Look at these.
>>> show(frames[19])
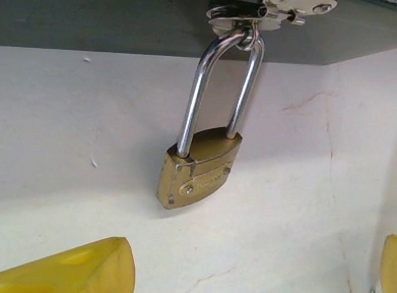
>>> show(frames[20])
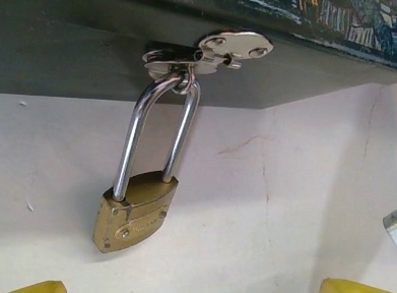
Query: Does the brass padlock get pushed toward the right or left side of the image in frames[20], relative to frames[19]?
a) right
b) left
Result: b) left
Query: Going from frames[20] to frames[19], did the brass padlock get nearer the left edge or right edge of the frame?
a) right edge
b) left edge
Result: a) right edge
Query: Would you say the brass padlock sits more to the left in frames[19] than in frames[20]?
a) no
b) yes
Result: a) no
